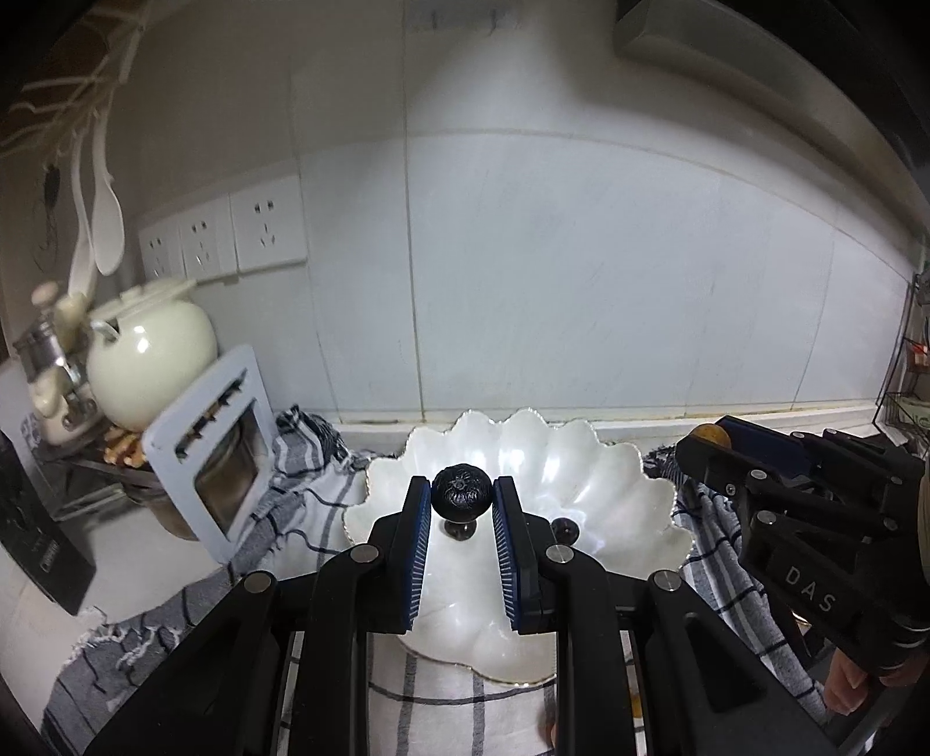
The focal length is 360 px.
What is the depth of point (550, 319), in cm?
35.5
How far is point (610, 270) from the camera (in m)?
0.325
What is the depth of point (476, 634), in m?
0.230
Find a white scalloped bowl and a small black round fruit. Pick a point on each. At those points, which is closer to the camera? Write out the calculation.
White scalloped bowl: pixel (611, 495), depth ~ 33.3 cm
Small black round fruit: pixel (462, 492), depth ~ 11.9 cm
Compare the depths: 11.9 < 33.3
Answer: small black round fruit
